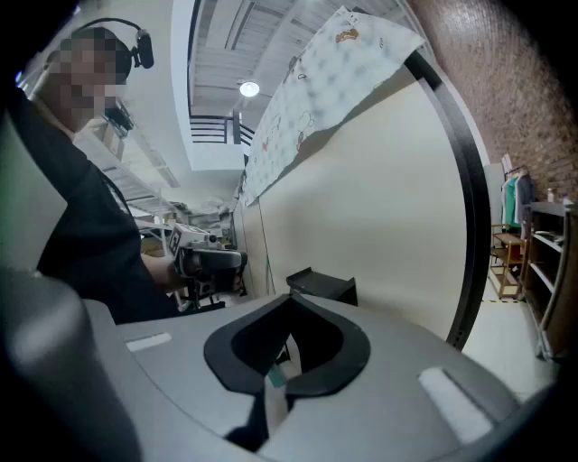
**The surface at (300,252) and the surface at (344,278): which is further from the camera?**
the surface at (300,252)

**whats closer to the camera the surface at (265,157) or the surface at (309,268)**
the surface at (309,268)

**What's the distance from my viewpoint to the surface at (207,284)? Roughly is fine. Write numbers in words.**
twenty-four centimetres

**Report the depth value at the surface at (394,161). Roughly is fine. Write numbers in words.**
eighteen centimetres

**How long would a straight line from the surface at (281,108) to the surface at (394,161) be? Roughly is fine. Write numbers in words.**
forty-seven centimetres

